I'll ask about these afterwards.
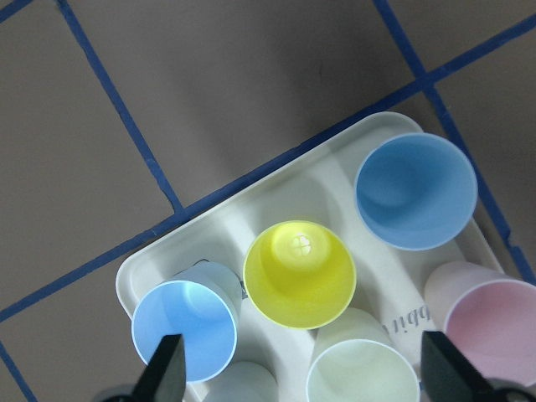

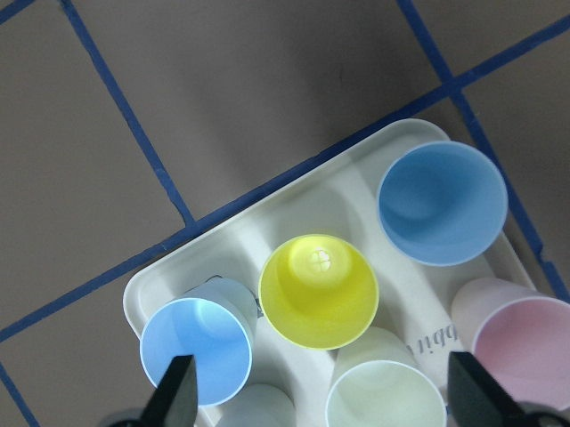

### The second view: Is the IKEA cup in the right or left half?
right

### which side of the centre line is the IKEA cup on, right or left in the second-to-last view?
right

